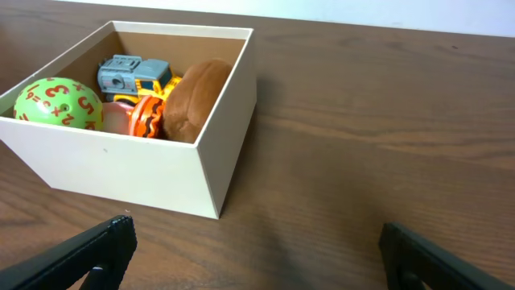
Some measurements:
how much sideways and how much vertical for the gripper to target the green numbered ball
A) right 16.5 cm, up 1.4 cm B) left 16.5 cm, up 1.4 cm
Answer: B
